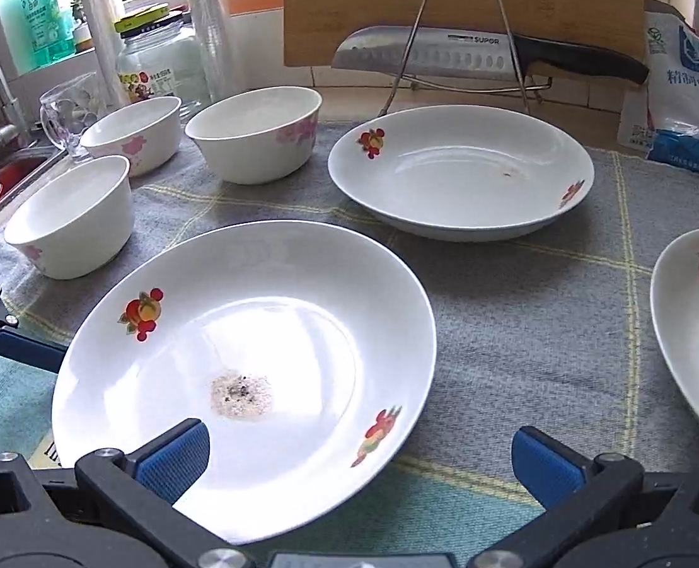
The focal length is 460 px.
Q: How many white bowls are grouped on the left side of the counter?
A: Three bowls
Q: What distance separates the stained plate located at column 246, row 326 from the camera?
A: 24.2 cm
Q: Camera-wise, the spot at column 420, row 275 or the spot at column 302, row 485, which is closer?
A: the spot at column 302, row 485
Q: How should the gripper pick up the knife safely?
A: Grip it firmly by the black handle and keep the blade pointed away from people.
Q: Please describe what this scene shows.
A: A kitchen counter covered with a grey and teal cloth holds white plates and bowls with printed decorations, and the closest plate has a dark, speckled stain. Behind them are a knife, a wooden board, a wire stand, a glass jar and a glass mug. The dark jaws of a gripper with blue pads reach in from the bottom.
Q: how far away is the knife located at column 479, row 52 from the camera in this shot
A: 37.9 cm
Q: For the spot at column 84, row 318 and the spot at column 235, row 25, which is farther from the camera?
A: the spot at column 235, row 25
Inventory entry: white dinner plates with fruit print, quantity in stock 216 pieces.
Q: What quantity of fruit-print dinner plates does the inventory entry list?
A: The entry lists 216 pieces.
